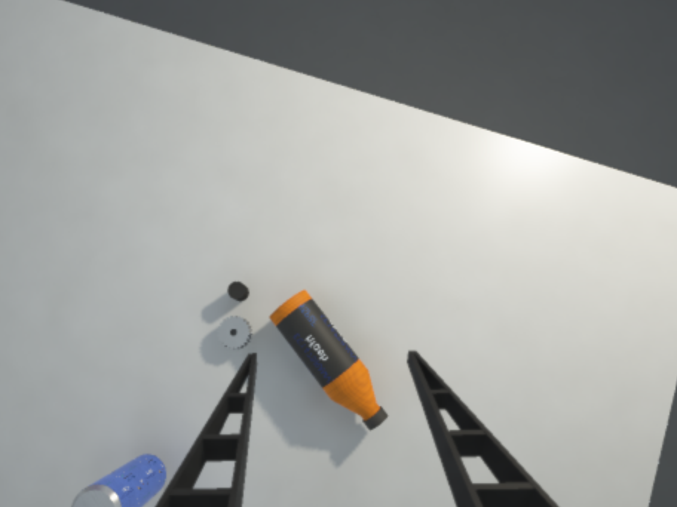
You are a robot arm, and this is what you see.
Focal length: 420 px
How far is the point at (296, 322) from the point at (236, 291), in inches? about 3.8 inches
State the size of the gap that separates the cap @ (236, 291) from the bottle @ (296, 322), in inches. about 1.8 inches
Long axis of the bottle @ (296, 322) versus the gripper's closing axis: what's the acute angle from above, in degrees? about 53°
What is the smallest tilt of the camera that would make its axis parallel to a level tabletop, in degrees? about 77°
